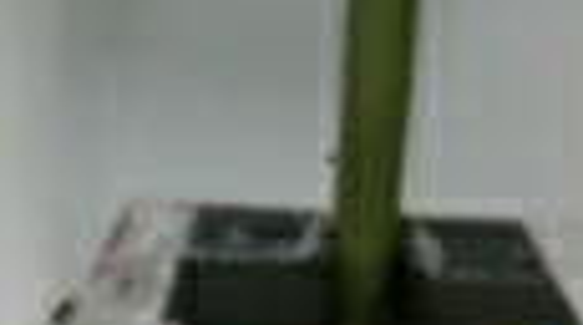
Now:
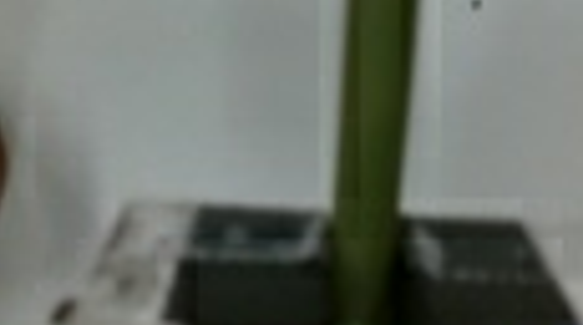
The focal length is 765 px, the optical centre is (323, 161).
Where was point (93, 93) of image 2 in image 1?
out of view
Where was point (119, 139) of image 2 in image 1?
out of view
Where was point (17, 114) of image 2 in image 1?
out of view
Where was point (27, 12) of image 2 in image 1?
out of view
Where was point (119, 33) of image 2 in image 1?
out of view
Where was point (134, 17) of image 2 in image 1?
out of view
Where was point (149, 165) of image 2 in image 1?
out of view
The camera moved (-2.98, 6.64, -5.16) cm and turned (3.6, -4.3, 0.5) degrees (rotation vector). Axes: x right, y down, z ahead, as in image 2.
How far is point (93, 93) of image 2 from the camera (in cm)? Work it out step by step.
In image 1: out of view, so can't triangulate
Depth by eye ≈ 28.0 cm
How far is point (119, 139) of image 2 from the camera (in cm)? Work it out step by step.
In image 1: out of view, so can't triangulate
Depth by eye ≈ 28.6 cm
